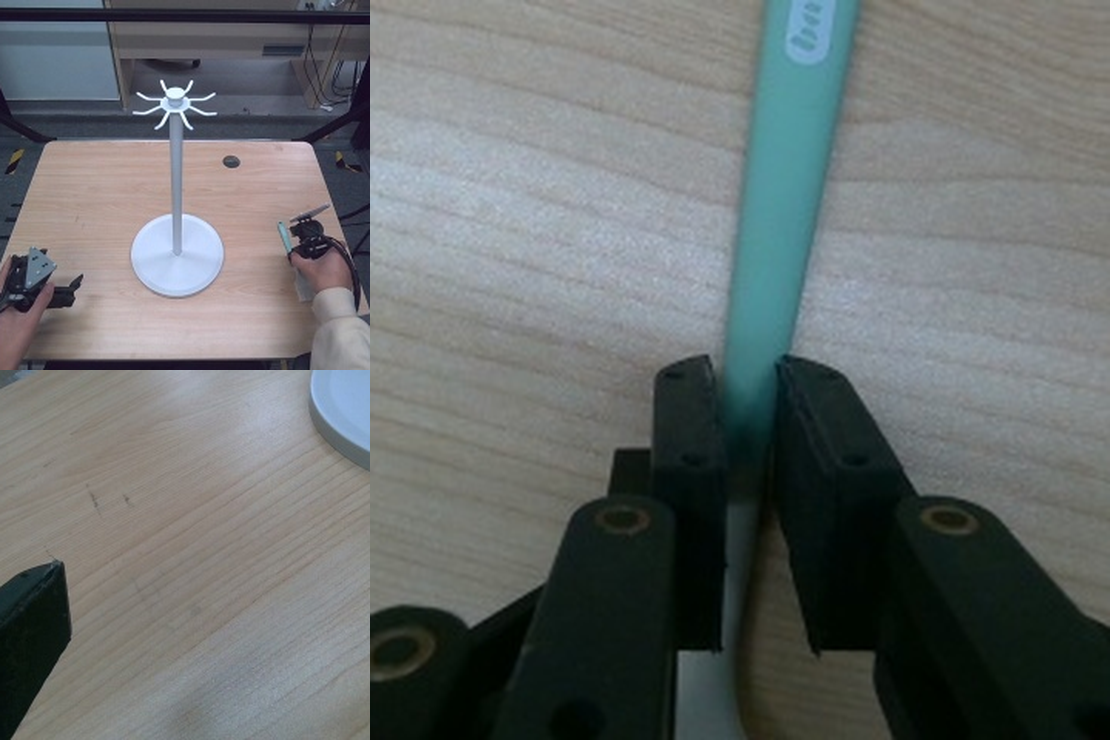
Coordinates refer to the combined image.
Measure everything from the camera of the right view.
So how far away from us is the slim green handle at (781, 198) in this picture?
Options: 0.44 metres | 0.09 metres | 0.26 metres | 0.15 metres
0.09 metres

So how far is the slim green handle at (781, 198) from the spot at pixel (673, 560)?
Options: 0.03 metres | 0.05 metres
0.05 metres

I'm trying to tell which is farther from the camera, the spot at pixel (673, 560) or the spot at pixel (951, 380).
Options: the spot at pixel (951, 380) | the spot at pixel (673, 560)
the spot at pixel (951, 380)

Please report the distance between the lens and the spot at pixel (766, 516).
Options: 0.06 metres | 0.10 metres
0.10 metres

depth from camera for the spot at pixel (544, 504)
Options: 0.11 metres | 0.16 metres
0.11 metres

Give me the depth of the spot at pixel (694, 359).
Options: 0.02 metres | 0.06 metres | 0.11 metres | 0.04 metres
0.11 metres

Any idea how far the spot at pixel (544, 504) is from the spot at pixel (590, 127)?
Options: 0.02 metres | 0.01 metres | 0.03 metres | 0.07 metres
0.07 metres

